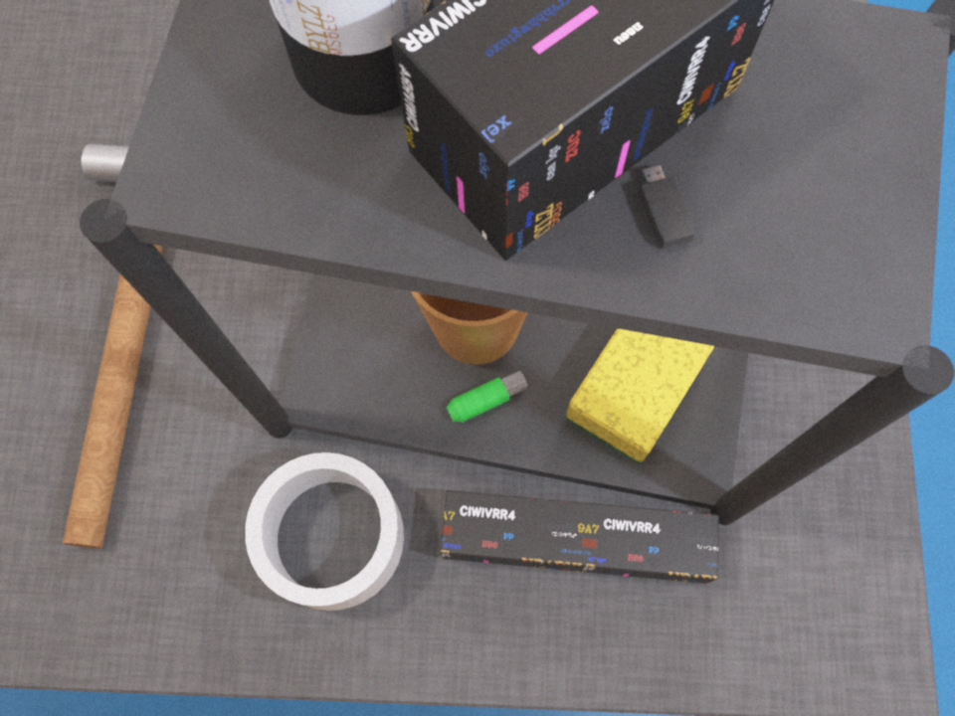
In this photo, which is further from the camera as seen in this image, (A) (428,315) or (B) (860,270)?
(A) (428,315)

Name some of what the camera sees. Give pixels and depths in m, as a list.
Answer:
- plug (485, 397): 0.664 m

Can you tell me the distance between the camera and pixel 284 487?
636 millimetres

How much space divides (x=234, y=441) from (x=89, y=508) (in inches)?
4.07

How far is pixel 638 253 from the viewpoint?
0.37 metres

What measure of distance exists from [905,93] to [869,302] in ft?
0.30

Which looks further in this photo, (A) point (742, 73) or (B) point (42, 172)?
(B) point (42, 172)

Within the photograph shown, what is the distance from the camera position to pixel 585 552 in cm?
62.4

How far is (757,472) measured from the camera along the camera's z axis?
0.55 m

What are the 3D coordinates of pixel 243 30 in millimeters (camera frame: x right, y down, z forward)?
(-96, -134, 403)

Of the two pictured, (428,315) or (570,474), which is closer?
(428,315)

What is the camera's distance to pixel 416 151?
0.37 meters

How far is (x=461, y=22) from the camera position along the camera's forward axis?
0.32 m

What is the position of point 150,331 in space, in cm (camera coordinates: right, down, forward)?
(-23.8, -1.9, 71.3)

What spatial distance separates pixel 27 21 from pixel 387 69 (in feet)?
1.87

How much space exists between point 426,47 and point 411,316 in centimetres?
39.1

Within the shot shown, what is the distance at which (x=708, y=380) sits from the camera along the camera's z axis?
67.9 centimetres

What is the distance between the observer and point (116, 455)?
0.67 metres
